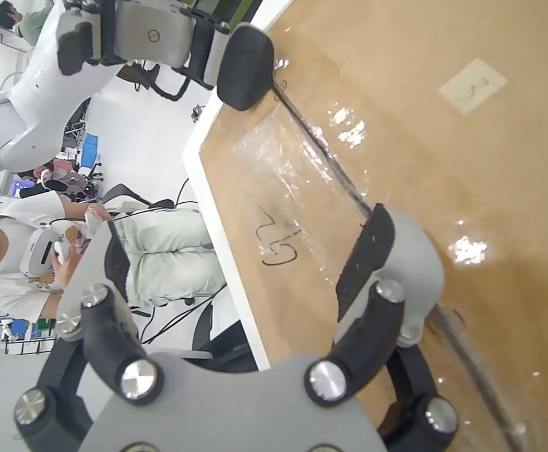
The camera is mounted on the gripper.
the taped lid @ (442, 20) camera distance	11.6 cm
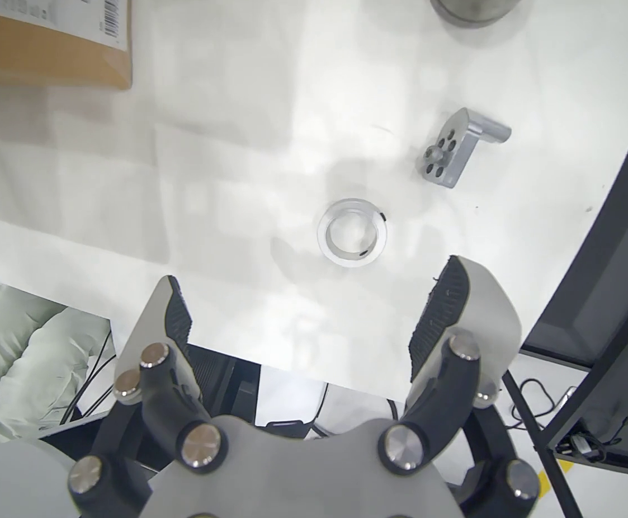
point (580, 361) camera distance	70.8 cm
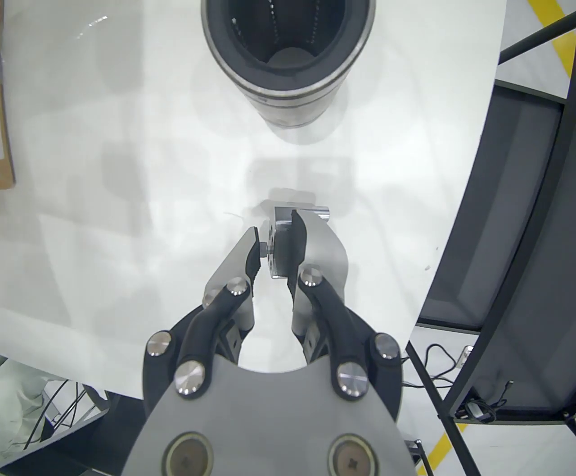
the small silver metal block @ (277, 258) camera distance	12.4 cm
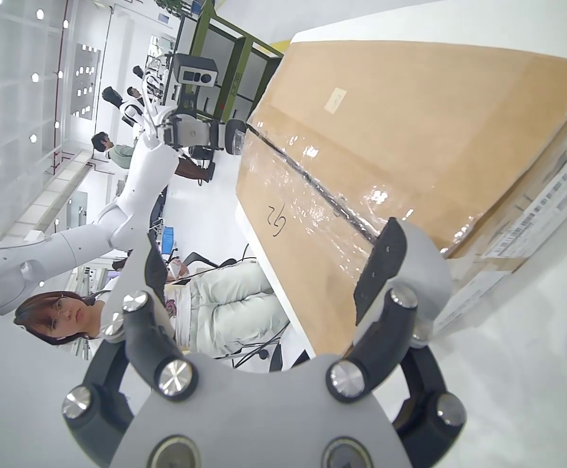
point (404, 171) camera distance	13.9 cm
